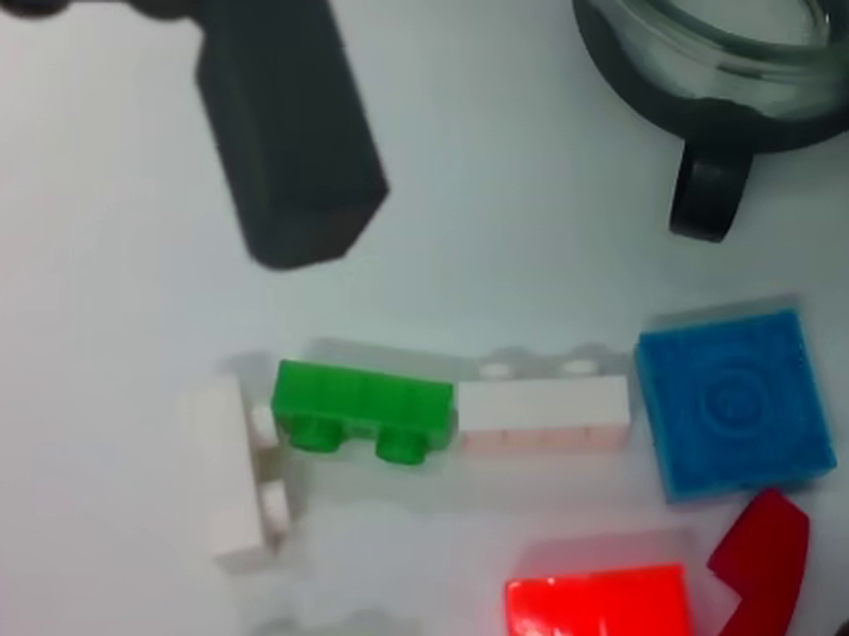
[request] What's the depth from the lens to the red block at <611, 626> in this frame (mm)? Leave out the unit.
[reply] 215
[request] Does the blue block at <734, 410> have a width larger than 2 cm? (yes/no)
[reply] yes
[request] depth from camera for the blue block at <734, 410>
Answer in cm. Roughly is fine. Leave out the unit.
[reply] 23
